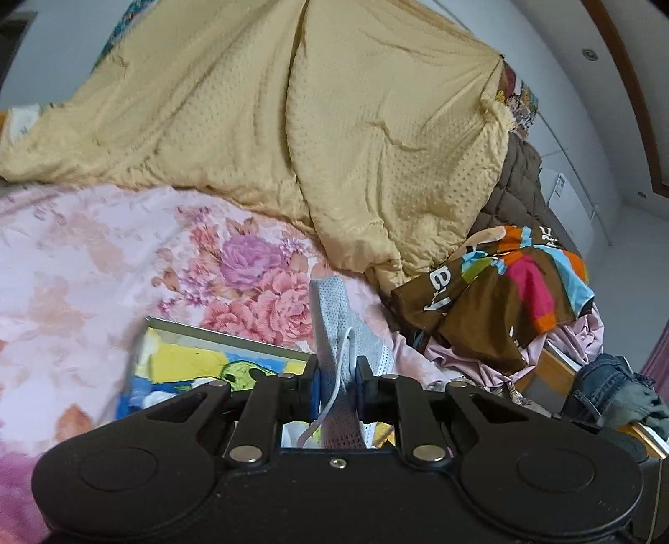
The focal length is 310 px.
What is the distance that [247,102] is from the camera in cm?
65.8

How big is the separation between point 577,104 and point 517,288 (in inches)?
72.80

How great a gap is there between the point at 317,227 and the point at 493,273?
0.398 metres

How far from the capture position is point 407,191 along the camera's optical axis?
2.780 ft

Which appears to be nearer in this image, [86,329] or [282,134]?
[86,329]

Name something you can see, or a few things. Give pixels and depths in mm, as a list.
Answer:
- grey face mask (340, 335): 136 mm
- floral bedspread (104, 260): 328 mm
- tray (217, 335): 383 mm

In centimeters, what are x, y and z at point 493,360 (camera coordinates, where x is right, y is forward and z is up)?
(30.7, 55.6, -14.3)

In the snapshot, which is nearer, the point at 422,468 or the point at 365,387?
the point at 422,468

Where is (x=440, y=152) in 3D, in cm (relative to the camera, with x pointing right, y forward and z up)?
(30.1, 82.7, 39.9)

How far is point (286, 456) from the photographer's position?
6.1cm

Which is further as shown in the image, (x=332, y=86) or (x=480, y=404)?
(x=332, y=86)

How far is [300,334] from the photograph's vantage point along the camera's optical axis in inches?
21.10

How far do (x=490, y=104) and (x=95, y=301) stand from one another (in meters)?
1.089

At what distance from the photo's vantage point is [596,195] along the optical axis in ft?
5.832

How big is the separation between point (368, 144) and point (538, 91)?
4.183 feet

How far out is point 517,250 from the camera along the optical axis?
2.179 ft

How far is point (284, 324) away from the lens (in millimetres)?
529

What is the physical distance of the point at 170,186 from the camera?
0.521 metres
